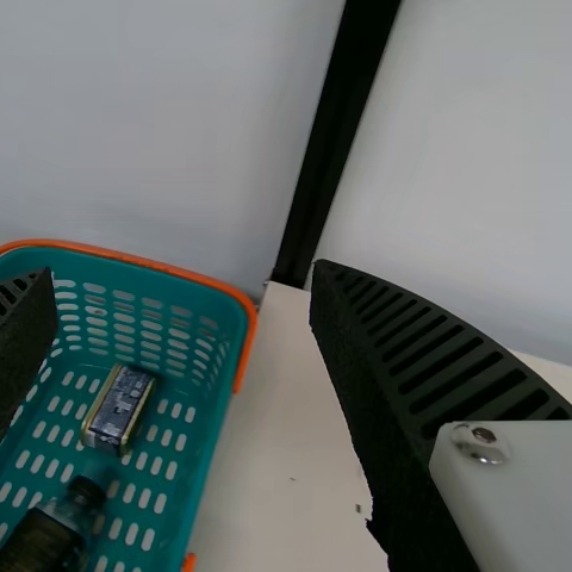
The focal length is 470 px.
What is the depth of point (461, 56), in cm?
36.6
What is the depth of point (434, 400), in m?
0.085
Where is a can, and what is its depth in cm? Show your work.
Location: (119, 408)
Opposite edges: (98, 448), (135, 366)
Size in the image = √((135 - 98)² + (448 - 366)²) = 90 px
Physical size ≈ 9.8 cm
Depth = focal length · physical size / size in the image = 470 · 9.8 / 90 = 51.2 cm
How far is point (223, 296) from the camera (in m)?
0.451
